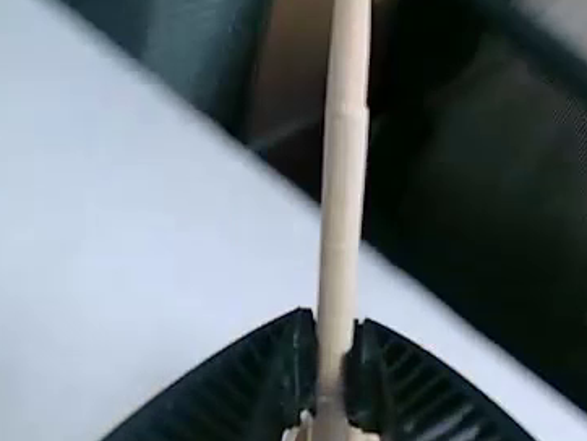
1. Quick one: depth of the spot at (83, 159)? No need to be exact. Tell me briefly.
The spot at (83, 159) has a depth from the camera of 0.55 m.
2. Quick one: depth of the spot at (42, 180)? No need to be exact. Tell me briefly.
The spot at (42, 180) has a depth from the camera of 0.53 m.
3. Quick one: depth of the spot at (558, 62)? No need to be exact. Tell me briefly.
The spot at (558, 62) has a depth from the camera of 0.52 m.
4. Quick one: depth of the spot at (188, 287)? No need to be exact. Tell me briefly.
The spot at (188, 287) has a depth from the camera of 0.49 m.
5. Quick one: depth of the spot at (135, 261)? No need to be exact. Tell me briefly.
The spot at (135, 261) has a depth from the camera of 0.50 m.
6. Quick one: depth of the spot at (240, 320)? No need to be exact. Tell me briefly.
The spot at (240, 320) has a depth from the camera of 0.49 m.
